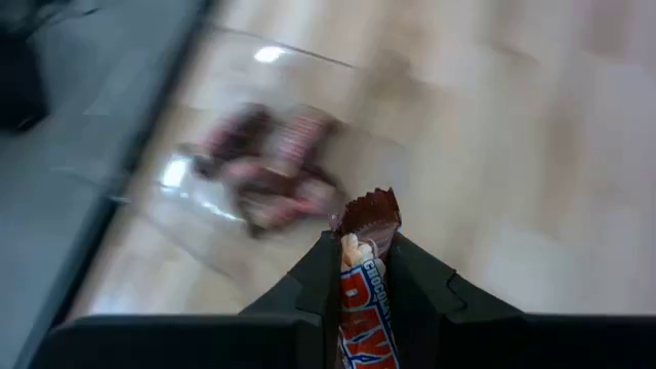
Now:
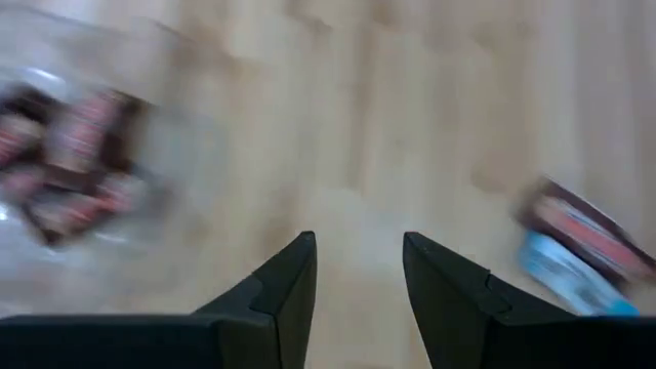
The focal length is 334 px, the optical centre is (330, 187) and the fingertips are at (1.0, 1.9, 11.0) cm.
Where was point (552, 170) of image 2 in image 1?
out of view
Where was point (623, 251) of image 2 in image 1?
out of view
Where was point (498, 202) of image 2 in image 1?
out of view
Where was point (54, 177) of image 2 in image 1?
[267, 180]
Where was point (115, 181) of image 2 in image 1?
[311, 187]
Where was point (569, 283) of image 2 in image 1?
out of view
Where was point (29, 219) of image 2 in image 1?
[242, 213]
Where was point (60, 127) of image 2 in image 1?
[276, 138]
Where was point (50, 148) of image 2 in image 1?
[265, 154]
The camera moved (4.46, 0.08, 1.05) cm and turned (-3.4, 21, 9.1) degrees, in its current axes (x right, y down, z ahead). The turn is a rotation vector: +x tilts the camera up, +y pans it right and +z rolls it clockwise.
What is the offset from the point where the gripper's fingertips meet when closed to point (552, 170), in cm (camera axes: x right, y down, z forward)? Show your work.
Same point in image 1: out of view, so can't triangulate
Depth by eye ~ 27.0 cm
Right of the camera ~ 18.2 cm
Down from the camera ~ -1.4 cm
Offset = (right, down, depth) - fingertips = (18.2, -1.4, 27.0) - (1.0, 1.9, 11.0) = (17.2, -3.3, 16.0) cm
Between the fingers? no
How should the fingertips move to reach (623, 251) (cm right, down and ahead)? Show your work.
Same point in image 1: out of view, so can't triangulate
Depth by eye ~ 23.0 cm
Right of the camera ~ 20.5 cm
Down from the camera ~ 4.5 cm
Offset = (right, down, depth) - fingertips = (20.5, 4.5, 23.0) - (1.0, 1.9, 11.0) = (19.5, 2.6, 12.0) cm
Between the fingers? no
